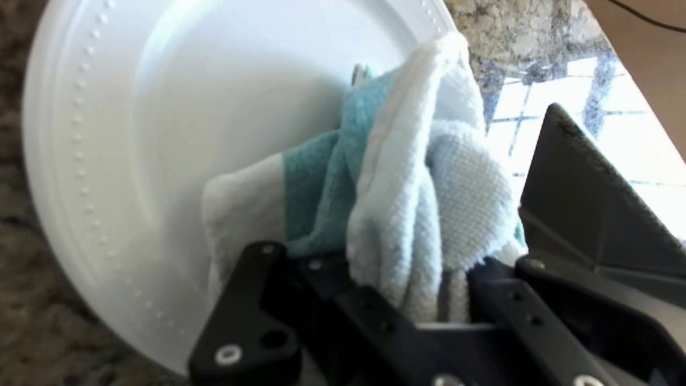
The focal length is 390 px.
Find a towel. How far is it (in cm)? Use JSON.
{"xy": [389, 192], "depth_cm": 9.9}
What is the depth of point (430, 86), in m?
0.107
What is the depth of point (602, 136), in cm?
33.4
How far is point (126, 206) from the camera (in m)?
0.125
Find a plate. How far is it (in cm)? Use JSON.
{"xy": [182, 86], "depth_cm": 13.3}
